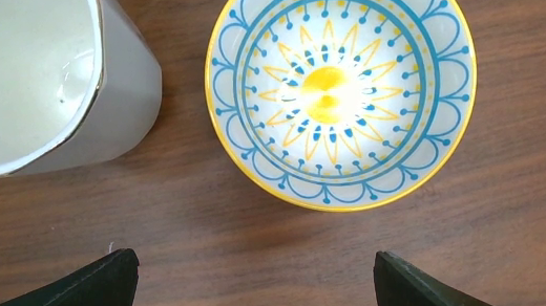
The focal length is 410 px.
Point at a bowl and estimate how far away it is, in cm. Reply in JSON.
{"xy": [341, 59], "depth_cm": 22.2}
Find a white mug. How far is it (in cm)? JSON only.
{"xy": [47, 77], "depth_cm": 21.6}
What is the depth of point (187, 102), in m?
0.236
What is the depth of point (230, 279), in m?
0.246
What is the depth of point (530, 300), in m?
0.251
